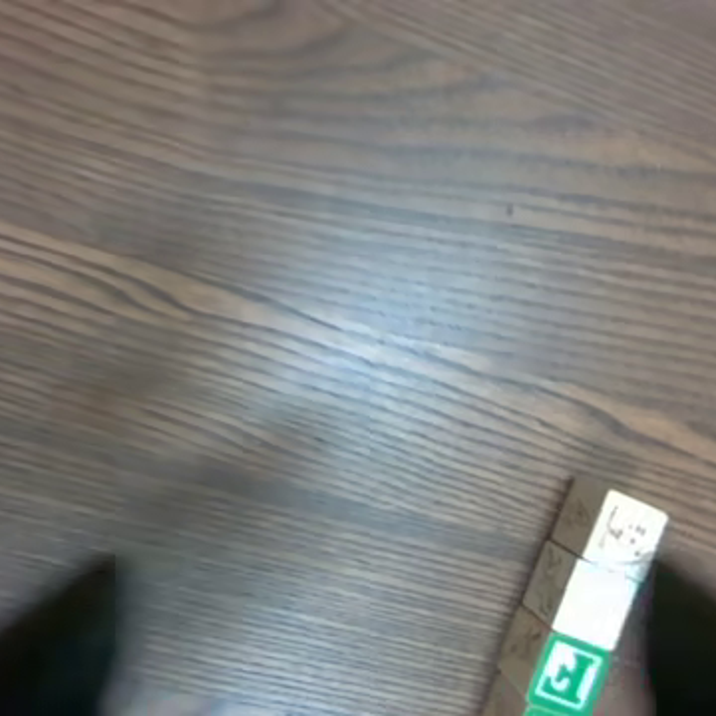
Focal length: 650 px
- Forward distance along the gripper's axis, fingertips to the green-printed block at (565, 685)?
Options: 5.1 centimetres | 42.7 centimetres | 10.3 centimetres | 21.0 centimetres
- 10.3 centimetres
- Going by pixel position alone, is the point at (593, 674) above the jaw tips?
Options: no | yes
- no
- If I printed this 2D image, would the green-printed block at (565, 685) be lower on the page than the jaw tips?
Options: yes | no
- yes
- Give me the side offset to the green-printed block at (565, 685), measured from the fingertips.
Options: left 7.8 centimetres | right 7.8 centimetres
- right 7.8 centimetres
